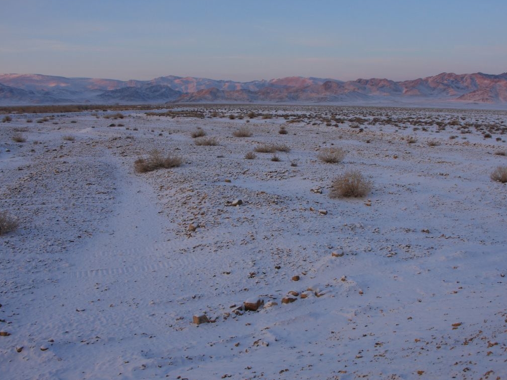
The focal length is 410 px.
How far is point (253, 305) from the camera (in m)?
5.582
